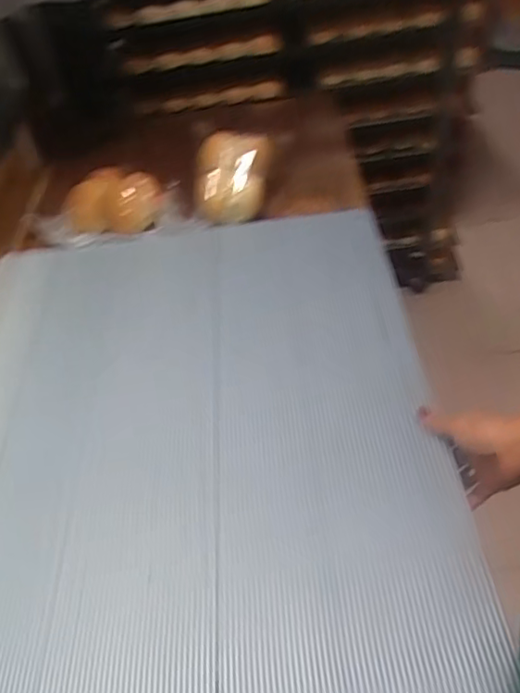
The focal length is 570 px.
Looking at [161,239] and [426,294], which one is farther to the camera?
[426,294]

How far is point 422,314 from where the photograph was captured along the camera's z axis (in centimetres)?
193.8

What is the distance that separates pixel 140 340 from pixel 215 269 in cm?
16.6

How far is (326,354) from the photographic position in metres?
0.983

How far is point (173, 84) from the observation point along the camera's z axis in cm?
132.5

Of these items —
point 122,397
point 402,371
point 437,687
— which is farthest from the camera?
point 402,371

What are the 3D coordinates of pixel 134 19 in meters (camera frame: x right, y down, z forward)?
(-0.280, -0.729, 1.258)

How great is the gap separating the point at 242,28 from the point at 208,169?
0.610 m

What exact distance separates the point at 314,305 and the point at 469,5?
2.884ft

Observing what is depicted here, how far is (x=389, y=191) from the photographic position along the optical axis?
1.571 metres

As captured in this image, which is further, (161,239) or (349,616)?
(161,239)

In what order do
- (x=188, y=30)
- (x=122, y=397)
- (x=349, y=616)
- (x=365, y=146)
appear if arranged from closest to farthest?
(x=349, y=616), (x=122, y=397), (x=188, y=30), (x=365, y=146)

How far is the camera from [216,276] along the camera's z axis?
0.914m

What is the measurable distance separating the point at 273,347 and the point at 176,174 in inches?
29.68

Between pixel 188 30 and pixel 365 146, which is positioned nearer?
pixel 188 30

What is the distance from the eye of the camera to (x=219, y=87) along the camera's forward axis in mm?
1352

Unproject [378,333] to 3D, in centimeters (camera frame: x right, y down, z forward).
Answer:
(20.4, -2.2, 98.8)

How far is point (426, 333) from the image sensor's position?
1.955 metres

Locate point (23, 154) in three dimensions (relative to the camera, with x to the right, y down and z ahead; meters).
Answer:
(-0.462, -0.375, 1.095)

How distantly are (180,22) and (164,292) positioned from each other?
0.716 m

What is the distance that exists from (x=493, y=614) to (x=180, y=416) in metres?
0.533

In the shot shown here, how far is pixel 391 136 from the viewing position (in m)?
1.452

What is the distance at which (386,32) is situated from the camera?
133.5cm
